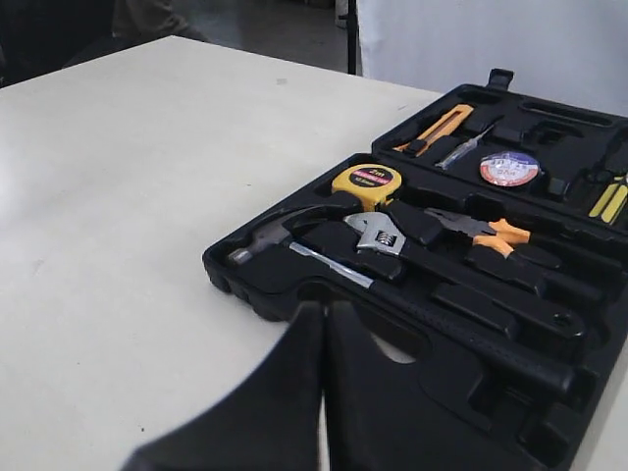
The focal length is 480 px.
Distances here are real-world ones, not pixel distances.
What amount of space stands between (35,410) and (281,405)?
0.301 m

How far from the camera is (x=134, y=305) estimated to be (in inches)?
14.72

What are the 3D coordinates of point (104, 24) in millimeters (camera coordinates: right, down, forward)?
(-563, -519, 1318)

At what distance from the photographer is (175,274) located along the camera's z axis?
400 millimetres

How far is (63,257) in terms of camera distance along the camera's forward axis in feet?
1.404

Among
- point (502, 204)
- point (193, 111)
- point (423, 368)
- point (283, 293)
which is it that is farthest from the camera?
point (193, 111)

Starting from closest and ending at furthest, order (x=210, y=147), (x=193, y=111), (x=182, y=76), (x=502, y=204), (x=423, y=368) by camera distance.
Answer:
(x=423, y=368), (x=502, y=204), (x=210, y=147), (x=193, y=111), (x=182, y=76)

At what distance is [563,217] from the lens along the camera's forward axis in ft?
1.310

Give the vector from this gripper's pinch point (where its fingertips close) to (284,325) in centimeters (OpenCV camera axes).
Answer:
(-2.2, 4.5, 22.9)

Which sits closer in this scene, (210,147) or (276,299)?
(276,299)

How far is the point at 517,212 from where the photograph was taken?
40.4cm

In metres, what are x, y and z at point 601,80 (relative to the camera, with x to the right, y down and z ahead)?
(0.478, -0.225, 0.810)

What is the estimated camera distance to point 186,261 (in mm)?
413

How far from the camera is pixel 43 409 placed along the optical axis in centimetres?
30.3

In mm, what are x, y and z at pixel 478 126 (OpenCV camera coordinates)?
(188, -102, 552)

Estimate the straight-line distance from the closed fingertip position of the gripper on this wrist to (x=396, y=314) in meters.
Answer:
0.211

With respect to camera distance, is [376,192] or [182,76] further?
[182,76]

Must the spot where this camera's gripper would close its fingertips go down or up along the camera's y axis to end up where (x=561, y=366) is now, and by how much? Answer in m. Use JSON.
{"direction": "down", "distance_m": 0.052}

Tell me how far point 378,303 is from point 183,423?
0.143 m

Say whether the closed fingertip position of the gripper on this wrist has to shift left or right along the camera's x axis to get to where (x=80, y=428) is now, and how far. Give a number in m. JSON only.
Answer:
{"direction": "left", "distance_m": 0.140}

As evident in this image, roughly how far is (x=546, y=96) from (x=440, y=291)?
0.688 m

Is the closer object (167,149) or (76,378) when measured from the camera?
(76,378)

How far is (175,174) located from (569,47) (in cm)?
68.4

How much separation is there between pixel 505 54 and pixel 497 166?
52.0cm

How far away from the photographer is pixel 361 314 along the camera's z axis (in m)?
0.333

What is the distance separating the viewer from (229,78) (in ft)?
2.591
